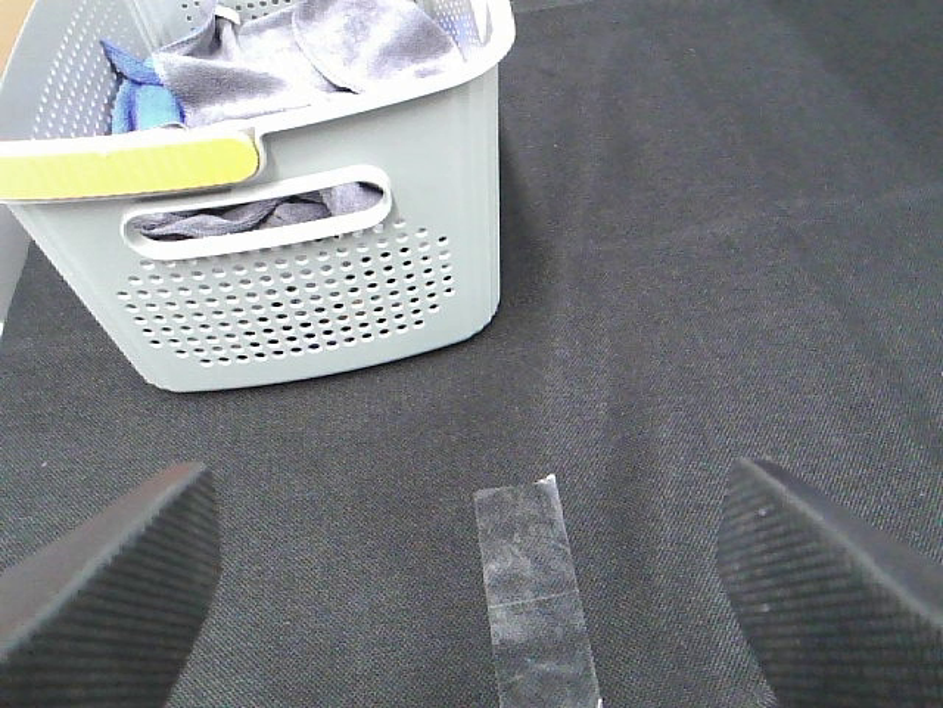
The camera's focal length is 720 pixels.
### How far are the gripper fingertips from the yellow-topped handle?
9.8 in

